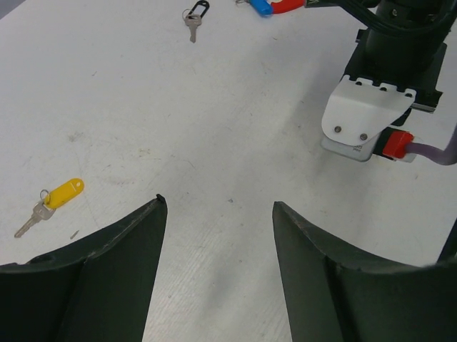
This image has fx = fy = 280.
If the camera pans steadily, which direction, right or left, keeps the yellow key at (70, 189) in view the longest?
Left.

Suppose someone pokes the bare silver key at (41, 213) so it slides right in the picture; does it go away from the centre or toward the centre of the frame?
Toward the centre.

